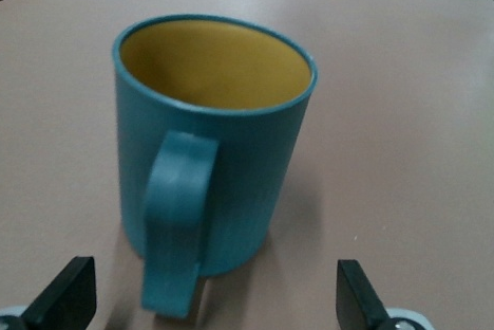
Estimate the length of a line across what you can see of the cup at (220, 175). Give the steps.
Actual size ~ 11.6 cm
Edge pixels: (212, 16), (225, 271)
Apparent size = sqrt((225 - 212)**2 + (271 - 16)**2) = 255 px
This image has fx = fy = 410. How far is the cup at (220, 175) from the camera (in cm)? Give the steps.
Distance from the camera = focal length * actual size / apparent size = 410 * 11.6 / 255 = 18.7 cm
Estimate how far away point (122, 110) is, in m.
0.147
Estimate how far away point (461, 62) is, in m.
0.452
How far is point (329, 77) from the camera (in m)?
0.368
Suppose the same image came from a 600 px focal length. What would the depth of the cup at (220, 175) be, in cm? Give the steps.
Distance from the camera = focal length * actual size / apparent size = 600 * 11.6 / 255 = 27.3 cm
